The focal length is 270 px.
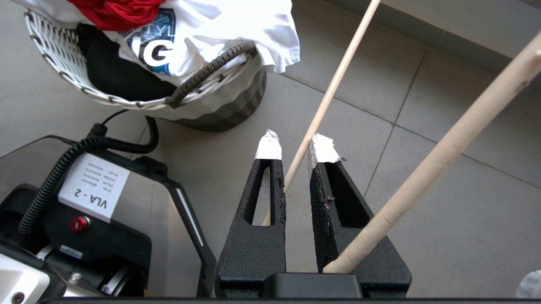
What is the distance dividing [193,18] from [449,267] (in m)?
0.80

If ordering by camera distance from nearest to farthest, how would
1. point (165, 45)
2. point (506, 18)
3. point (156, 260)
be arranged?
point (165, 45)
point (156, 260)
point (506, 18)

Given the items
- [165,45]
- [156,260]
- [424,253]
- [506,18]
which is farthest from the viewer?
[424,253]

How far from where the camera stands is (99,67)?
0.41 metres

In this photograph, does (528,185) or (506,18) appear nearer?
(506,18)

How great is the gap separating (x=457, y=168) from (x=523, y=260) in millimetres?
278

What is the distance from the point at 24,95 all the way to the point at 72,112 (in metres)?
0.14

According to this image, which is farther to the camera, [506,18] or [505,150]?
[505,150]

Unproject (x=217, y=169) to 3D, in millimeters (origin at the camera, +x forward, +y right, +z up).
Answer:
(723, -144, -42)

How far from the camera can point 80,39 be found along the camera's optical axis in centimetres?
46.3

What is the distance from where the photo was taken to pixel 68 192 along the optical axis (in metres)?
0.47

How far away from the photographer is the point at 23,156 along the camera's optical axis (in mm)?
482

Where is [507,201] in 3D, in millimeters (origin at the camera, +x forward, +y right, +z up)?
(699, 602, -122)

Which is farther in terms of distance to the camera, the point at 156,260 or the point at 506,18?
the point at 506,18

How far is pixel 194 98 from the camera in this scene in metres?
0.38

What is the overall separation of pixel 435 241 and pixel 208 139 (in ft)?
2.10

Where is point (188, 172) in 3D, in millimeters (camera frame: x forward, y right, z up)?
(723, -220, -51)

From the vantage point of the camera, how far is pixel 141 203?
0.47m

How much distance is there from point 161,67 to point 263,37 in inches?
5.65

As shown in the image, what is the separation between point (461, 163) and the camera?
707 millimetres

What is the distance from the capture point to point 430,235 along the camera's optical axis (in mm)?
699

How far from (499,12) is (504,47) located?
0.11 meters

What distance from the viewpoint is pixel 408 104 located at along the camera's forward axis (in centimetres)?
72.1
